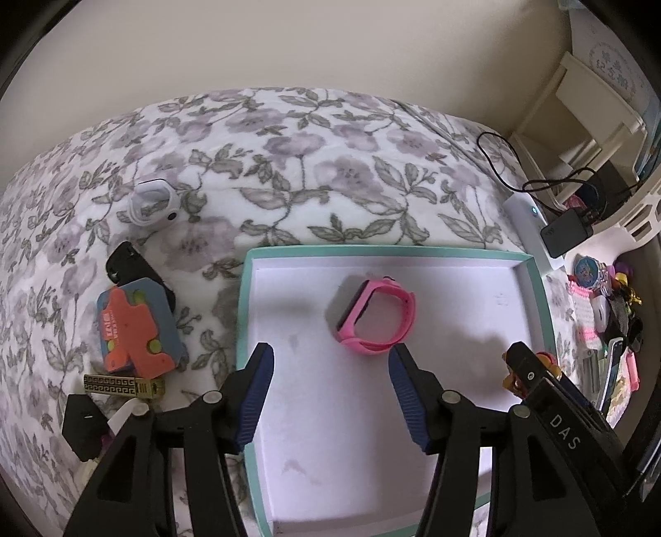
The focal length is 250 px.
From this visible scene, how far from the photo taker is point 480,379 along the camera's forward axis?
190 mm

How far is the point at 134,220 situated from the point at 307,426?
0.24m

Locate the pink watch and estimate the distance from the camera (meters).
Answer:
(374,316), 0.199 meters

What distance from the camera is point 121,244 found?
0.16 m

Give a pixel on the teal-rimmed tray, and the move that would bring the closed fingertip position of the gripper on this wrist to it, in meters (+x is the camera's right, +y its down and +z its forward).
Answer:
(243, 314), offset (-0.057, -0.014, 0.031)

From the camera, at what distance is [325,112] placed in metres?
0.29

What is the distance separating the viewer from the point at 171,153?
23.8cm

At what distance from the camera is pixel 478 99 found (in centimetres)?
34.1

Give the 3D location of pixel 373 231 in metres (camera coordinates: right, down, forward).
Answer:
(0.041, -0.049, 0.230)

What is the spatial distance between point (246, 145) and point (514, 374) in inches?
13.58

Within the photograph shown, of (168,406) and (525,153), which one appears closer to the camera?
(168,406)

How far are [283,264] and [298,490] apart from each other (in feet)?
0.59

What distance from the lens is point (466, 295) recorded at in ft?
0.72

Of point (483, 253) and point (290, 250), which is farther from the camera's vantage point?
point (483, 253)

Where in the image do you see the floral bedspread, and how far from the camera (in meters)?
(289, 174), 0.241 meters

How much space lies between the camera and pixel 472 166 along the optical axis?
298 millimetres

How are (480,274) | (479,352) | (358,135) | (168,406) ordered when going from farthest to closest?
(358,135)
(480,274)
(479,352)
(168,406)

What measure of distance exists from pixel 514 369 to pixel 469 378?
2.35 inches

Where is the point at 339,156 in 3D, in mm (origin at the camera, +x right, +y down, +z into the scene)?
(12, -143, 260)

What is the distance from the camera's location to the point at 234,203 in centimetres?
21.8
